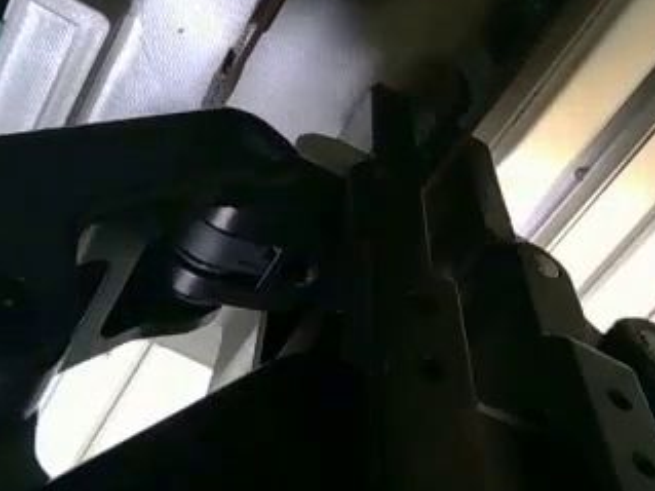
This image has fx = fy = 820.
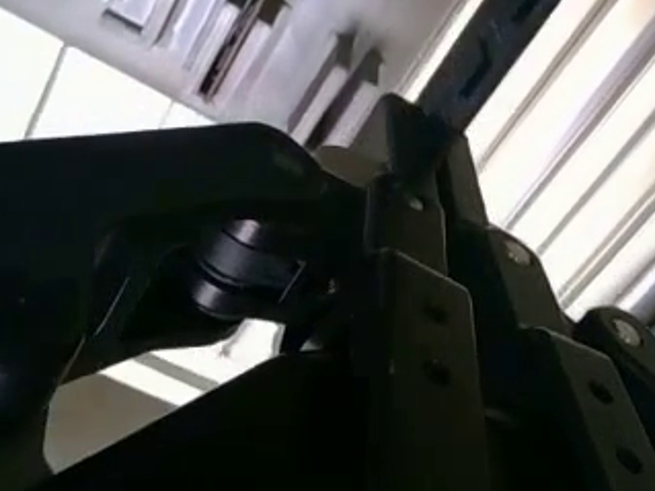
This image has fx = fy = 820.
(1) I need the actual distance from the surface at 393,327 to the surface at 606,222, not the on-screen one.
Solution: About 22.7 cm
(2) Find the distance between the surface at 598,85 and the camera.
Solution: About 26.0 cm
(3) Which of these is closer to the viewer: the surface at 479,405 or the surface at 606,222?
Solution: The surface at 479,405
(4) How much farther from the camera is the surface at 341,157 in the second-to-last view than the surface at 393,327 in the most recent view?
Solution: 3.9 cm
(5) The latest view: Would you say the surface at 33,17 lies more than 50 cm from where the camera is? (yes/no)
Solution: No
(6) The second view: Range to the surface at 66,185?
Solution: About 8.9 cm
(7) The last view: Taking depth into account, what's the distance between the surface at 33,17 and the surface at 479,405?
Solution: About 22.6 cm
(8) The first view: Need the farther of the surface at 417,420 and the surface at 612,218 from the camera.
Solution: The surface at 612,218
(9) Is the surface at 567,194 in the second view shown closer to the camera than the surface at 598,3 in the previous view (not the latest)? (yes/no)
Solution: No
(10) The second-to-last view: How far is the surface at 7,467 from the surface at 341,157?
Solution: About 6.8 cm
